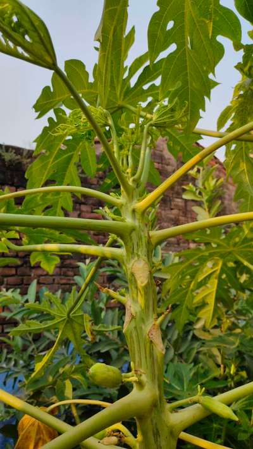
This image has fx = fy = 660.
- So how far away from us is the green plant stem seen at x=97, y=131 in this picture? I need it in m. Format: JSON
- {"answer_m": 1.21}
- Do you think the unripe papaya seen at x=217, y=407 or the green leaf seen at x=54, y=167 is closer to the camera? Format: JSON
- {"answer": "unripe papaya"}
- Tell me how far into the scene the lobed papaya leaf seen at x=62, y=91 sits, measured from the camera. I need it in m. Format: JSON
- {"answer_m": 1.55}
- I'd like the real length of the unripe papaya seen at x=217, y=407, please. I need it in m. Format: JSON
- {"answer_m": 0.07}
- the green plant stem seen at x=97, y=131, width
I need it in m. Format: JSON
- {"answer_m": 0.01}
